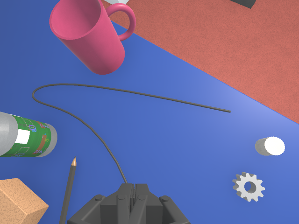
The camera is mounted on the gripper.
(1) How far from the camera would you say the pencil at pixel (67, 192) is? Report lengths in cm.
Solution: 26 centimetres.
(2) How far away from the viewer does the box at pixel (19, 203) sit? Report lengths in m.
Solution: 0.24 metres.
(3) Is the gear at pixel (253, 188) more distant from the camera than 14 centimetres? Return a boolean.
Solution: True
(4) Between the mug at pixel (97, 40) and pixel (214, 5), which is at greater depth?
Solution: Pixel (214, 5).
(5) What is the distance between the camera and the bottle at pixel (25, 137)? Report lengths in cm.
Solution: 23 centimetres.
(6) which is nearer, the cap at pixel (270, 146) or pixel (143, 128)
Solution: The cap at pixel (270, 146).
